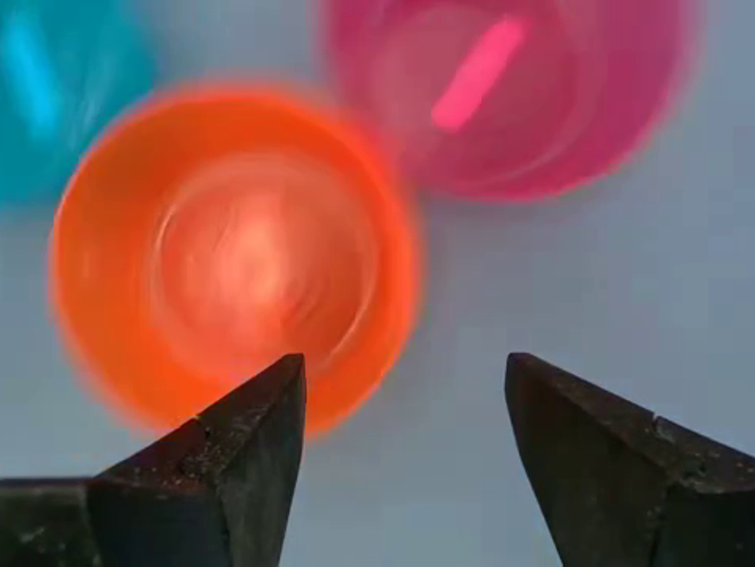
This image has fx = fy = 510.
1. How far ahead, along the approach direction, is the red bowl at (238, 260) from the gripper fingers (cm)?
10.1
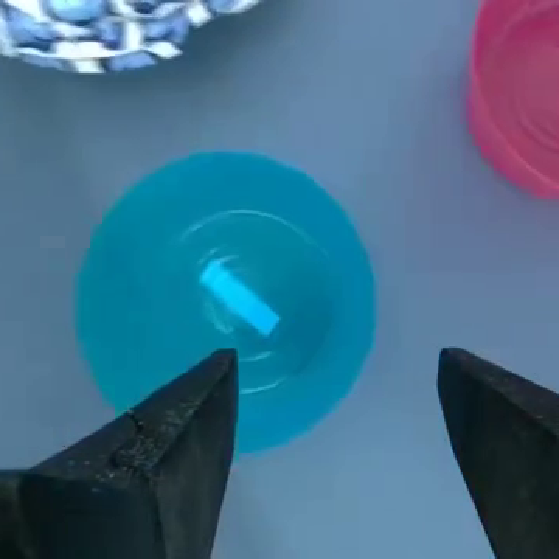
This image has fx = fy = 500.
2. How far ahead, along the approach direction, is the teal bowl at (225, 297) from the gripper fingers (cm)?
13.8
